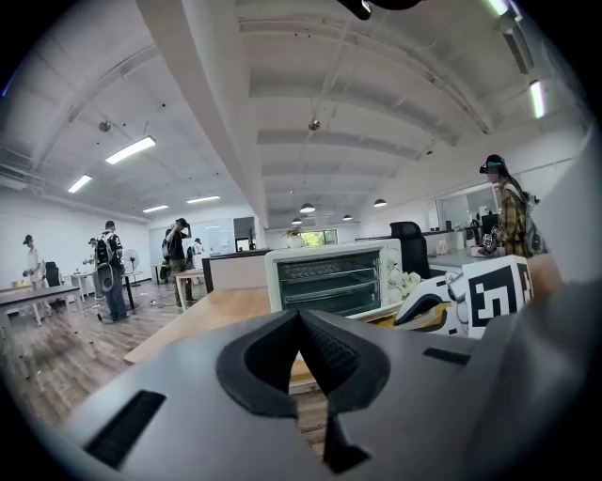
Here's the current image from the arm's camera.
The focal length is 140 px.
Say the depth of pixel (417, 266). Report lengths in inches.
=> 41.7
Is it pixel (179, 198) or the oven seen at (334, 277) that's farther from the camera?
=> pixel (179, 198)
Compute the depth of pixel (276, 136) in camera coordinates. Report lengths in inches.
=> 115.2
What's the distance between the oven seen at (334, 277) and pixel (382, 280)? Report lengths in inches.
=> 6.1
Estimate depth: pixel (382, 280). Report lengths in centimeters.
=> 39.4
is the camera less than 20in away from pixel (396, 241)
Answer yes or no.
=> yes
